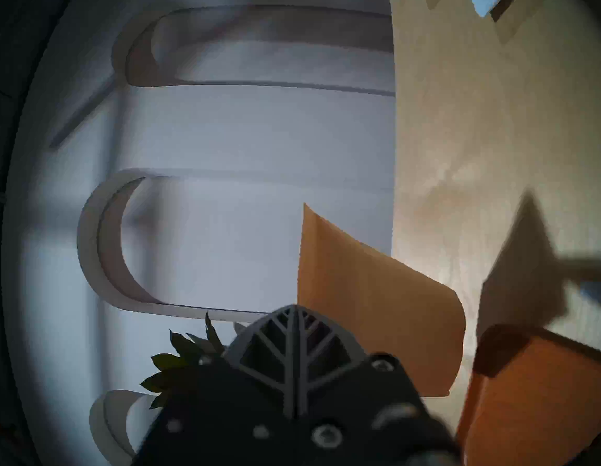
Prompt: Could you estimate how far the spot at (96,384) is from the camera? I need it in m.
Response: Roughly 1.23 metres

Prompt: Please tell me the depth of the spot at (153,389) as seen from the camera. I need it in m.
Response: Roughly 0.91 metres

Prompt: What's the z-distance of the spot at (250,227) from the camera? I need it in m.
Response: Roughly 1.51 metres

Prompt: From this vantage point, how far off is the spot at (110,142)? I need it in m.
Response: Roughly 1.32 metres

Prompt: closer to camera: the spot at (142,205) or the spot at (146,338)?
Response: The spot at (146,338)

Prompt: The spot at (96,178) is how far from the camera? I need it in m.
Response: Roughly 1.30 metres

